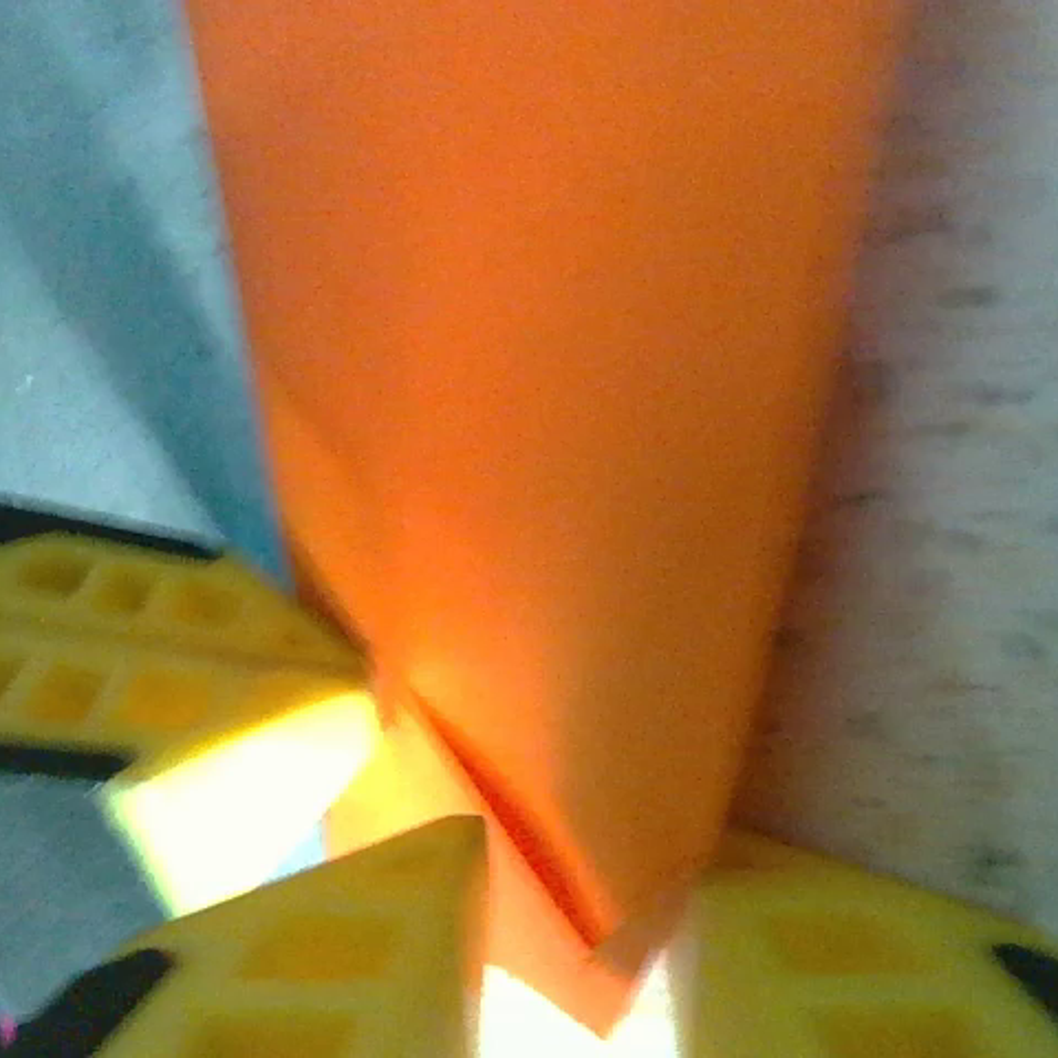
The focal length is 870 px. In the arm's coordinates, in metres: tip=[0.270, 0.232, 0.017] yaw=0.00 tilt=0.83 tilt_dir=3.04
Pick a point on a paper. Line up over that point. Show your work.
Paper: pixel (538, 397)
Going straight down, the gripper lands at: (630, 822)
Offset right in the picture ≈ -0.015 m
Offset up in the picture ≈ 0.047 m
Picture right, in the arm's axes = (cos(yaw), sin(yaw)) = (cos(0.00), sin(0.00)) = (1.000, 0.000)
Picture up, in the arm's axes = (-sin(yaw), cos(yaw)) = (0.000, 1.000)
Move = offset right × picture right + offset up × picture up = -0.015 × (1.000, 0.000) + 0.047 × (0.000, 1.000) = (-0.015, 0.047) m
New position = tip + move = (0.270, 0.232) + (-0.015, 0.047) = (0.255, 0.279) m
Distance to move = √((-0.015)² + 0.047²) = 0.049 m
Lined up before the move (within 0.02 m)? 0.049 ≥ 0.02, so no
